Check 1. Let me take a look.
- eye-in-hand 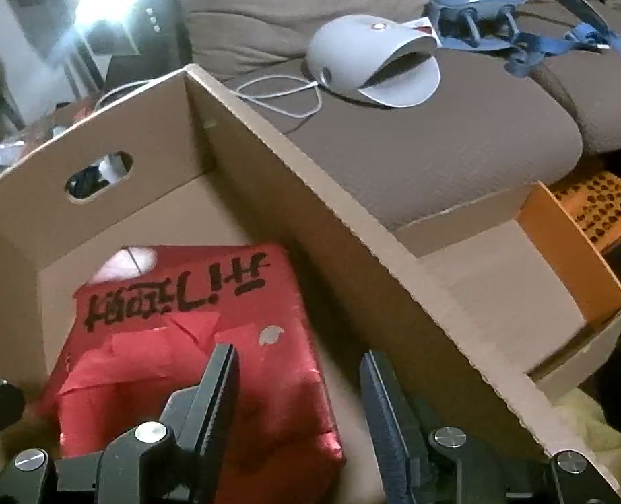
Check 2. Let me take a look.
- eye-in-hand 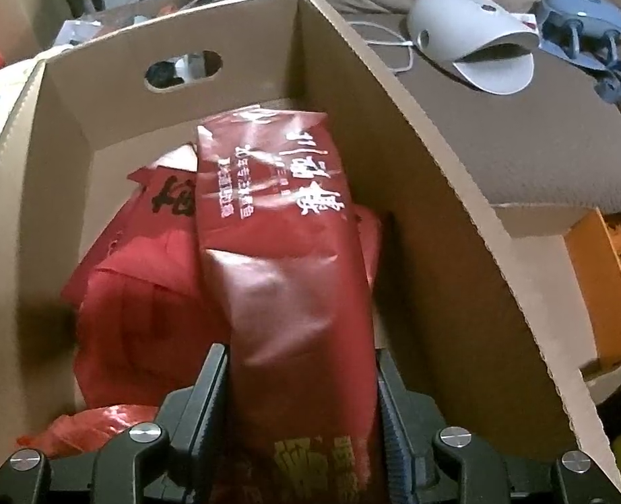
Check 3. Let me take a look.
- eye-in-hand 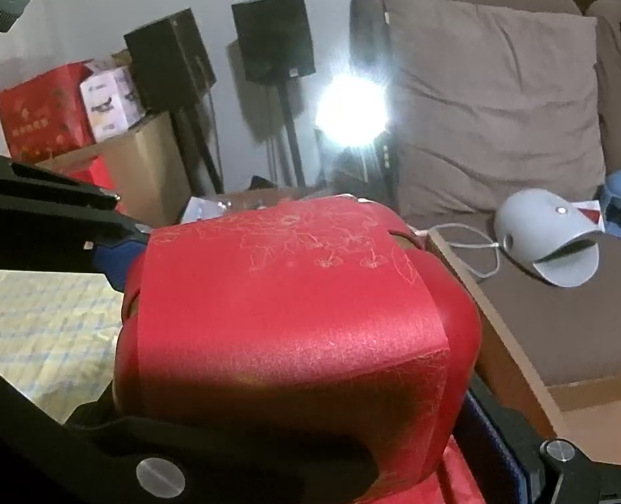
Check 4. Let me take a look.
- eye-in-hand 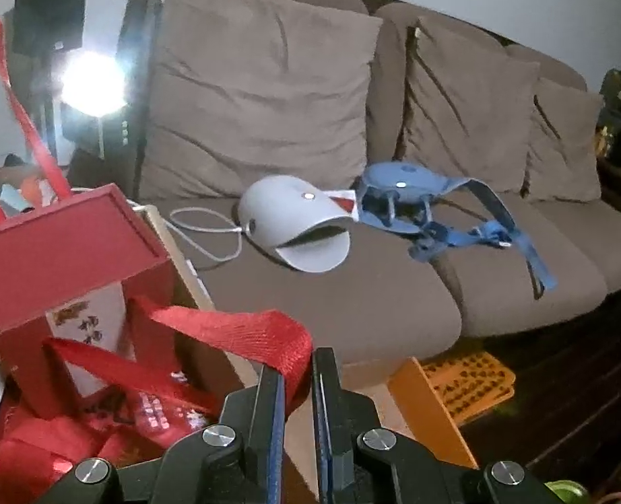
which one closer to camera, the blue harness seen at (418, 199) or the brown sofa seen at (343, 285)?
The brown sofa
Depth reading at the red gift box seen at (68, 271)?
21.8 centimetres
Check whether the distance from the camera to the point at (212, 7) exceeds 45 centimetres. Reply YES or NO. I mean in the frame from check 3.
YES
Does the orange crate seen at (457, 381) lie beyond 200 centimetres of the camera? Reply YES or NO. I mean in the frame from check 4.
NO
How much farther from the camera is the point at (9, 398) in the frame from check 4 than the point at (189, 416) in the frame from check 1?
17.2 centimetres
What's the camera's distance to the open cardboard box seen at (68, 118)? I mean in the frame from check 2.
30.4 centimetres
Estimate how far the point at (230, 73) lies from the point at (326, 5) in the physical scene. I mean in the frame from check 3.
35.0 centimetres
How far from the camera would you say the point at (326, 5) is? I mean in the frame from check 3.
102.3 centimetres
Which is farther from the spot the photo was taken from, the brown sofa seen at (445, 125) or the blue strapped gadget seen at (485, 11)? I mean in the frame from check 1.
The blue strapped gadget
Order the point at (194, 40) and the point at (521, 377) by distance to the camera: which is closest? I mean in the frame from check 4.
The point at (194, 40)
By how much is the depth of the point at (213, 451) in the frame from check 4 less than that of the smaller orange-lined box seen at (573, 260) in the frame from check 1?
45.4 centimetres
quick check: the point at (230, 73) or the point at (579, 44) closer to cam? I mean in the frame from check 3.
The point at (579, 44)
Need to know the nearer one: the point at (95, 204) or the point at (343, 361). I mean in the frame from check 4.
The point at (95, 204)
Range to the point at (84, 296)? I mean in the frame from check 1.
25.0 centimetres
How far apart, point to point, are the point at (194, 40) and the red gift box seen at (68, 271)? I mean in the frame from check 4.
74.5 centimetres
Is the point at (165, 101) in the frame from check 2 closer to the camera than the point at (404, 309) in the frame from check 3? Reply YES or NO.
NO
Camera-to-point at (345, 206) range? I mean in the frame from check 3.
10.2 centimetres
